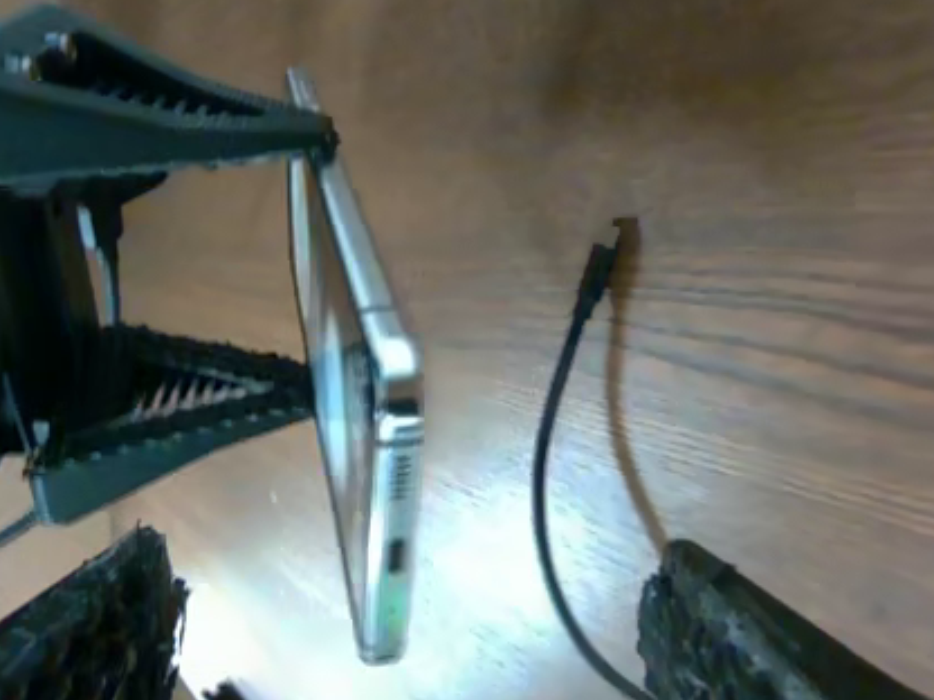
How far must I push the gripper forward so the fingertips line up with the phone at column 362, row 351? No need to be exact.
2 cm along the approach axis.
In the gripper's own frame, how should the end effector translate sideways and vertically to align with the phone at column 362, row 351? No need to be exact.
It's 1 cm to the left and 2 cm up in the gripper's frame.
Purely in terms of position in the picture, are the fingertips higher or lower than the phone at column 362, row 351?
The fingertips are lower in the picture.
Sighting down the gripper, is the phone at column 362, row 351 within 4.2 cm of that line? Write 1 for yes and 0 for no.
1
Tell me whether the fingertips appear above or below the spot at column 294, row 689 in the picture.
In the picture, the fingertips are above the spot at column 294, row 689.
